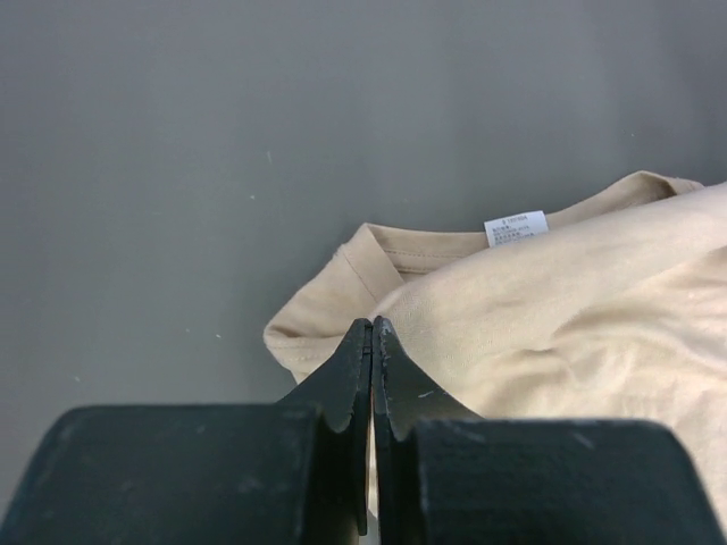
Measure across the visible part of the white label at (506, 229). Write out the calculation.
Physical span ≈ 3.2 cm
Endpoints: (486, 235), (545, 220)
Apparent span = √((545 − 486)² + (235 − 220)²) = 61 px
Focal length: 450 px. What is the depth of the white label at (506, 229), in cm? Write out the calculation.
Distance = focal length × physical span ÷ apparent span = 450 × 3.2 ÷ 61 = 23.6 cm
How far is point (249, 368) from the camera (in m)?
0.216
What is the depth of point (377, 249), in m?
0.224
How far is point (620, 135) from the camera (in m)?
0.267
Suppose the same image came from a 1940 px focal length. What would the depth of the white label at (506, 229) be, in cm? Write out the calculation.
Distance = focal length × physical span ÷ apparent span = 1940 × 3.2 ÷ 61 = 101.8 cm
